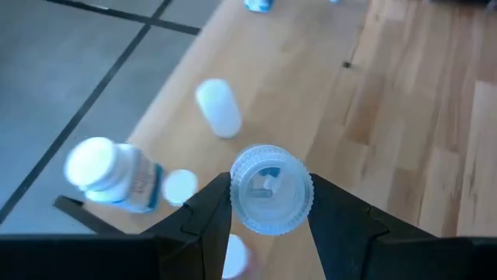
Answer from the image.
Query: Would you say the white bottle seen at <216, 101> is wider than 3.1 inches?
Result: No.
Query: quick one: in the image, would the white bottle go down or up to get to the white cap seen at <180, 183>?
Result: Down.
